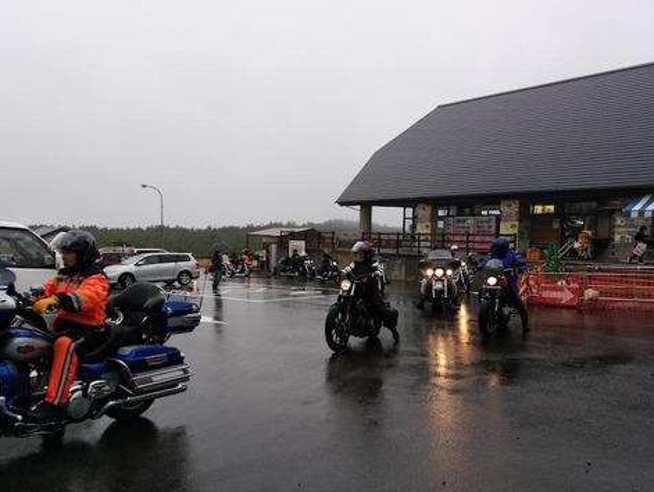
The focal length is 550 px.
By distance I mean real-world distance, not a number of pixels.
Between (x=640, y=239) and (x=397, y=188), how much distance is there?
12094mm

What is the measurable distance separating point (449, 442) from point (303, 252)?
25.9 metres

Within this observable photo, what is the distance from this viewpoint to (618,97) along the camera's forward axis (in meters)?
28.2

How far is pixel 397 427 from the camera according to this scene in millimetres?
5198

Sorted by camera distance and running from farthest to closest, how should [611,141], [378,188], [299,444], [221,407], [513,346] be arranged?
[378,188]
[611,141]
[513,346]
[221,407]
[299,444]

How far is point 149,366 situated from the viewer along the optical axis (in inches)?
194

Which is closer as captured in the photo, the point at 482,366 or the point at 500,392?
the point at 500,392

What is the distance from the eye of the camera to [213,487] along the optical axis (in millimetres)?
3832

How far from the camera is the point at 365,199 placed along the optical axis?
100 feet

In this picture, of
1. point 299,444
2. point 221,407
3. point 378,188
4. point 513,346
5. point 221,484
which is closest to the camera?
point 221,484

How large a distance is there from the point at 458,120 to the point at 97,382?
3274 centimetres

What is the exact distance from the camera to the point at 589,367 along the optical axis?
25.8 ft

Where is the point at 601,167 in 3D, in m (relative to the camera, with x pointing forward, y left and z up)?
(24.04, -11.46, 3.26)

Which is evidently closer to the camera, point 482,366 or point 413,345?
point 482,366

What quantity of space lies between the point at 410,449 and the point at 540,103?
30.2m

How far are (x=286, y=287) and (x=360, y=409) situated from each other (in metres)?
17.2

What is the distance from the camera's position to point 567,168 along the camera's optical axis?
81.9ft

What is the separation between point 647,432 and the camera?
516 centimetres

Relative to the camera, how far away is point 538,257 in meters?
24.1

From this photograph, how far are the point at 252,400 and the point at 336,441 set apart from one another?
1496 mm

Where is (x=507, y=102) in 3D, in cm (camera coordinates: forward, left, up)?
(3320, -1047, 837)

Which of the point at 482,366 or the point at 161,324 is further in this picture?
the point at 482,366

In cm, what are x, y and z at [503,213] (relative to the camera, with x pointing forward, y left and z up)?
(2682, -832, 153)
